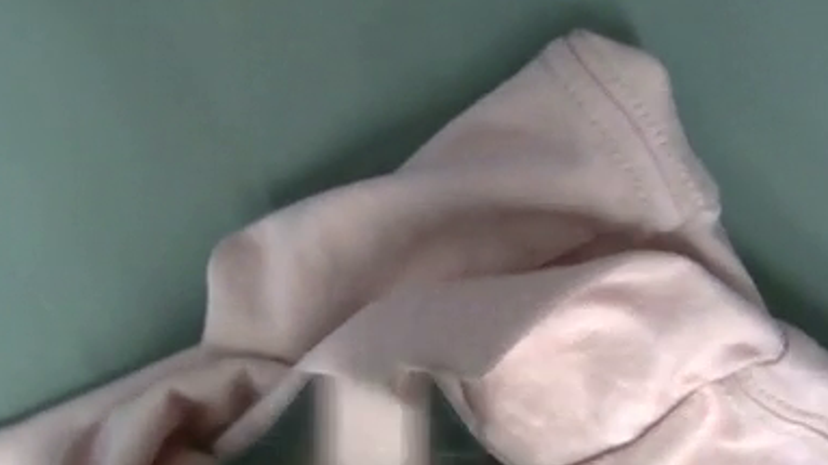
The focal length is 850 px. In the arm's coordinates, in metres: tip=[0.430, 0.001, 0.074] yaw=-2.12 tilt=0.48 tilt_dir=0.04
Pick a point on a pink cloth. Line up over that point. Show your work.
Pink cloth: at (543, 264)
Where the gripper would land: (387, 355)
Error right in the picture ≈ 0.025 m
Error up in the picture ≈ 0.011 m
Picture right, in the arm's axes = (cos(yaw), sin(yaw)) = (cos(-2.12), sin(-2.12)) = (-0.522, -0.853)
Picture up, in the arm's axes = (-sin(yaw), cos(yaw)) = (0.853, -0.522)
Move = error right · picture right + error up · picture up = 0.025 · (-0.522, -0.853) + 0.011 · (0.853, -0.522) = (-0.004, -0.027) m
Goal = tip + move = (0.430, 0.001) + (-0.004, -0.027) = (0.426, -0.026) m
Distance to move = √((-0.004)² + (-0.027)²) = 0.027 m
Lined up before moving (within 0.02 m)? 0.027 ≥ 0.02, so no
